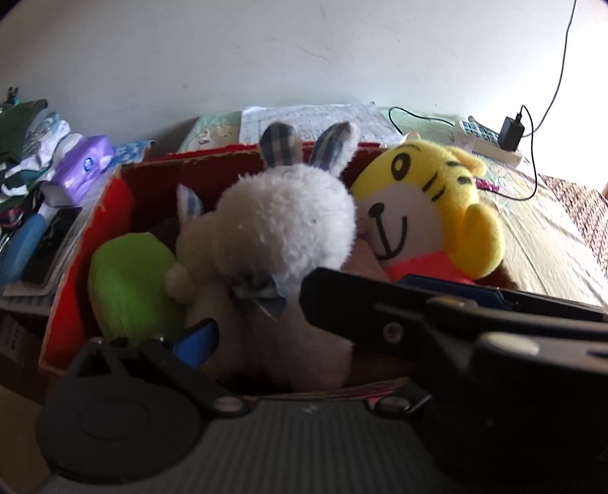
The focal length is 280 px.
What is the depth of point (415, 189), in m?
0.168
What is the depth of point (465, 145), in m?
0.486
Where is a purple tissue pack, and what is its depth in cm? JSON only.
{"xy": [83, 163], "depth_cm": 38.2}
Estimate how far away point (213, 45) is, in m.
0.444
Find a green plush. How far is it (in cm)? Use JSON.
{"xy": [132, 306], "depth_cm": 14.5}
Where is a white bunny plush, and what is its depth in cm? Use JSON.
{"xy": [285, 222], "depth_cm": 12.2}
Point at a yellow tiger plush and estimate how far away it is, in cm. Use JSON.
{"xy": [417, 194], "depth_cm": 16.7}
